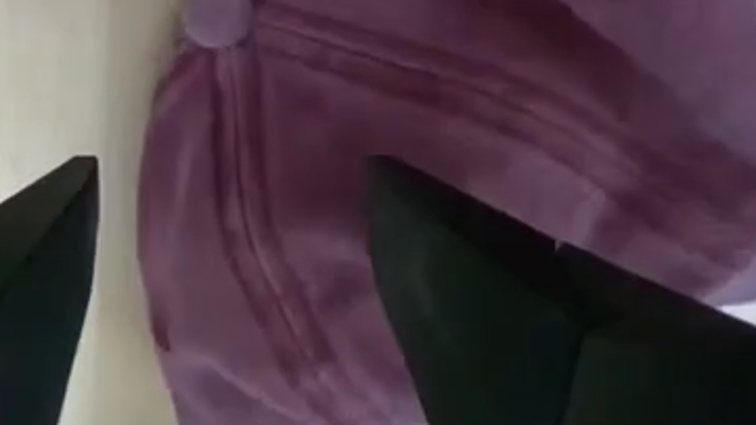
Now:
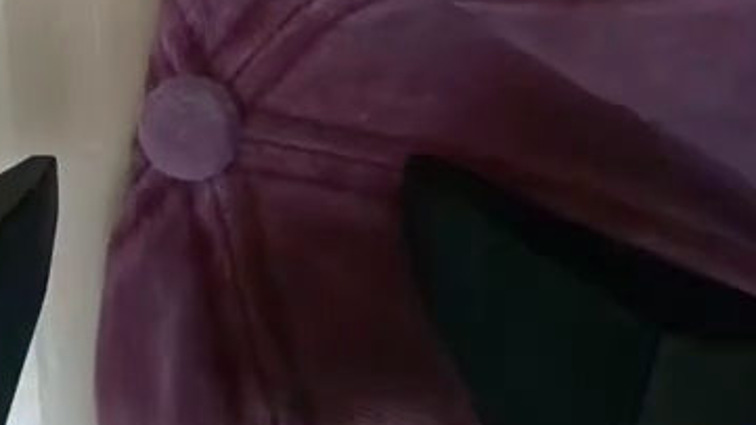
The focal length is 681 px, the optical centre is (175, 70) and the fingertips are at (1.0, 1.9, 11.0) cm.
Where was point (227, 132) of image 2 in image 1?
[243, 14]
